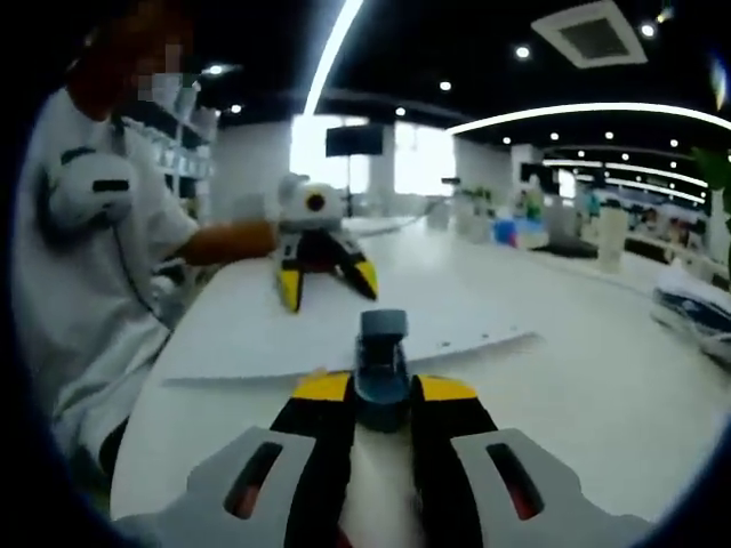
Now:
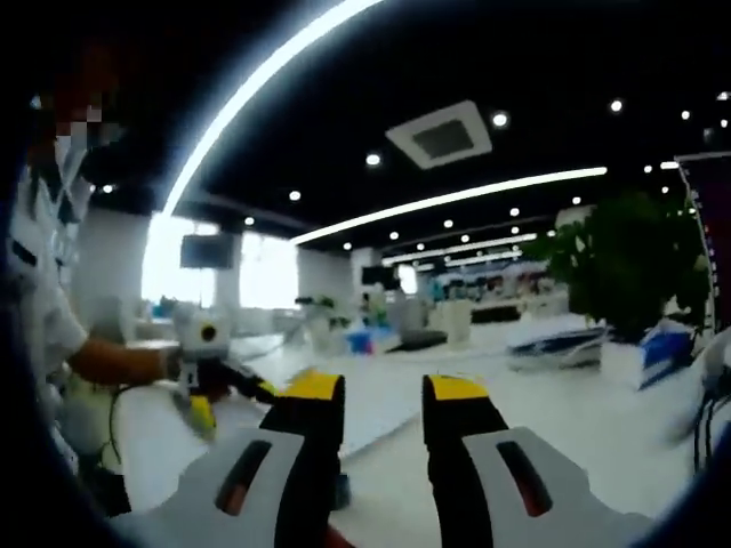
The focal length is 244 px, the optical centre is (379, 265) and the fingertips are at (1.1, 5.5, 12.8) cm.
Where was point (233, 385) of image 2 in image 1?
[338, 263]
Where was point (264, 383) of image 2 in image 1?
[364, 263]
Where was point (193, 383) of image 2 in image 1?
[291, 255]
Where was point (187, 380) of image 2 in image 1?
[284, 253]
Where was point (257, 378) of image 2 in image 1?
[361, 256]
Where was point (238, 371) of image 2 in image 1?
[342, 245]
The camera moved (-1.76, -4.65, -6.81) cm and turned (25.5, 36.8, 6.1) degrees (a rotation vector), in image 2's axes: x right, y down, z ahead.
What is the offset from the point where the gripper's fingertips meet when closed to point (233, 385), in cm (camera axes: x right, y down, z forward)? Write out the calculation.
Same point in image 1: (338, 263)
Lens distortion: too large to triangulate
Estimated depth ≈ 25.8 cm
Right of the camera ≈ -19.8 cm
Down from the camera ≈ 16.4 cm
Offset = (right, down, depth) - fingertips = (-19.8, 16.4, 25.8) - (1.1, 5.5, 12.8) = (-20.9, 10.9, 13.0) cm
Between the fingers? no
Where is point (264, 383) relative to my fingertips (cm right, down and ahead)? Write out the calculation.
Same point in image 1: (364, 263)
Lens distortion: too large to triangulate
Estimated depth ≈ 26.3 cm
Right of the camera ≈ -14.9 cm
Down from the camera ≈ 15.3 cm
Offset = (right, down, depth) - fingertips = (-14.9, 15.3, 26.3) - (1.1, 5.5, 12.8) = (-16.0, 9.8, 13.5) cm
Between the fingers? no
